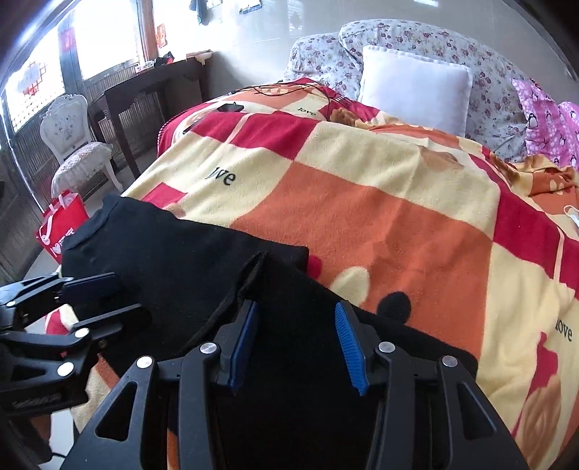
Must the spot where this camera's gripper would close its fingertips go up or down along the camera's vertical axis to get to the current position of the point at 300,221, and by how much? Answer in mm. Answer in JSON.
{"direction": "up", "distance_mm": 62}

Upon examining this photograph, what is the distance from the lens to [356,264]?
17.1 cm

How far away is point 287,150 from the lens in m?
0.25

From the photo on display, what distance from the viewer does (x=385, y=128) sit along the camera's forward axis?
465 millimetres

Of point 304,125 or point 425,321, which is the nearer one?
point 425,321

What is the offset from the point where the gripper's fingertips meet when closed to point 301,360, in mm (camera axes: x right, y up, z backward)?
(3, -26, 16)

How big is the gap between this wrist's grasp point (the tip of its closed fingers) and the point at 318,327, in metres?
0.02

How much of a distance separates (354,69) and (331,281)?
0.86 m

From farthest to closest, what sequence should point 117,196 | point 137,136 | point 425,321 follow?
point 137,136, point 117,196, point 425,321

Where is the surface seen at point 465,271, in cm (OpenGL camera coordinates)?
(15.4, -2.1, -15.6)

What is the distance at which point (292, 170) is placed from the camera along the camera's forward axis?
0.24 metres

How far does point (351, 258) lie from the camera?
6.91 inches

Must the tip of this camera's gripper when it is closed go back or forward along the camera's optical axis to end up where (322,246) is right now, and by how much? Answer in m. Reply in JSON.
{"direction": "forward", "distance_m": 0.058}

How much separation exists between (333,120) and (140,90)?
1.35 metres

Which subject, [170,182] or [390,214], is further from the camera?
[170,182]

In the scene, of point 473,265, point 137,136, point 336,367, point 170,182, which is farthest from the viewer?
point 137,136

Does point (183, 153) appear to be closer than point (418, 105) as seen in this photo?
Yes

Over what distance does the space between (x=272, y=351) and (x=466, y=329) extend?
0.15 m

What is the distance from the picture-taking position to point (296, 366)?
0.11 meters

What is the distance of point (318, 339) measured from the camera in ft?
0.38

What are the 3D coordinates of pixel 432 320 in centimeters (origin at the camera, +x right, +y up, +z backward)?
(10.4, -5.3, -13.6)

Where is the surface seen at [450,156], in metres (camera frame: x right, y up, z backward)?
(0.245, 0.144, -0.262)

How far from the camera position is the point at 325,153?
0.783 ft

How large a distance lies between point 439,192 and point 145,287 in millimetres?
286

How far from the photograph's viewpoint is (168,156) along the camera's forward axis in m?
0.30

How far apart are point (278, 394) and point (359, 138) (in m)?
0.26

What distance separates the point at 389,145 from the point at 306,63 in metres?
0.83
